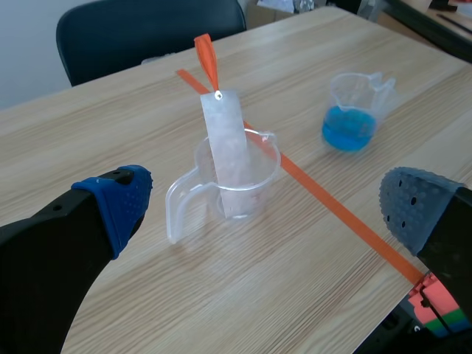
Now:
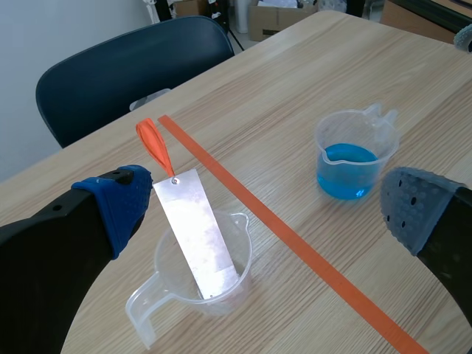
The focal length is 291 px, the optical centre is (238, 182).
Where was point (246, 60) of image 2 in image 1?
[258, 36]
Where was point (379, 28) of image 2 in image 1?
[376, 28]
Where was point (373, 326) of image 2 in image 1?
[366, 241]
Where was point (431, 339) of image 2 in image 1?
[409, 252]
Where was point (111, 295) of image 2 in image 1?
hidden
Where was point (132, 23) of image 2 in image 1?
out of view
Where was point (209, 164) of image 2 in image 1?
hidden
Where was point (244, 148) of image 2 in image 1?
[257, 103]
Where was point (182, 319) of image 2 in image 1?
[202, 226]
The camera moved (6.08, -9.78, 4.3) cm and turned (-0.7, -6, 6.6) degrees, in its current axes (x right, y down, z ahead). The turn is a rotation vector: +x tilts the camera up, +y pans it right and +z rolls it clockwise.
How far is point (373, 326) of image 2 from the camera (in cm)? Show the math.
Match in image 1: (366, 241)
Lens distortion: small
Corrected for the turn = (366, 241) rotated by (0.7, 6, -6.6) degrees = (410, 223)
Disparity in y = 223 - 326 = -103 px
Pixels from centre = 223 - 182 = 41 px
Depth = (focal length * move down - pixels from centre * move ahead) / disparity = (291 * (-9.78) - 41 * 4.3) / (-103) = (-2845.98 - 176.3) / (-103) = -3022.28 / (-103) = 29.3 cm
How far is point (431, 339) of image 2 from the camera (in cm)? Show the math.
Match in image 1: (409, 252)
Lens distortion: small
Corrected for the turn = (409, 252) rotated by (0.7, 6, -6.6) degrees = (460, 230)
Disparity in y = 230 - 339 = -109 px
Pixels from centre = 230 - 182 = 48 px
Depth = (focal length * move down - pixels from centre * move ahead) / disparity = (291 * (-9.78) - 48 * 4.3) / (-109) = (-2845.98 - 206.4) / (-109) = -3052.38 / (-109) = 28.0 cm
